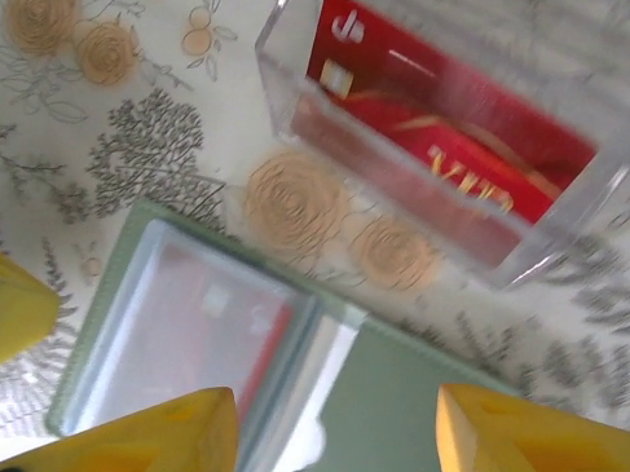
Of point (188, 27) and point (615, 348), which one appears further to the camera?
point (188, 27)

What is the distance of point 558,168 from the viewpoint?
0.129 meters

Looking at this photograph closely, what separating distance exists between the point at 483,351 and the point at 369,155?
7.7 cm

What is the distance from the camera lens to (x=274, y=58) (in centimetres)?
18.2

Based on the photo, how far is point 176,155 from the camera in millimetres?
204

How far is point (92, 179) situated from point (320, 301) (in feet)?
0.366

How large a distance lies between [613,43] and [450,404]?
142mm

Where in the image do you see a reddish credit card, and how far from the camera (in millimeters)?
(444, 102), 137 millimeters

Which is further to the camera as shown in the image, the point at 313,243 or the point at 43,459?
the point at 313,243

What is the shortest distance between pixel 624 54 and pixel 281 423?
6.77 inches

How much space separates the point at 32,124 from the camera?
22.4cm

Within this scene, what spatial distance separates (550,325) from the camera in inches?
6.54

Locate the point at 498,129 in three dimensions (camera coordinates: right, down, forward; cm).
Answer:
(4.9, -2.8, 13.2)

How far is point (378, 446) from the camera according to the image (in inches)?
6.86

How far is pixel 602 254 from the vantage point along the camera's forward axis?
0.532ft

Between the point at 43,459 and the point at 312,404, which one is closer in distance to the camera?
the point at 43,459

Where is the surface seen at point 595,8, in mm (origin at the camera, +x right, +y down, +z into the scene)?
(94, -76, 162)

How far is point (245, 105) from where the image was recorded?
196mm
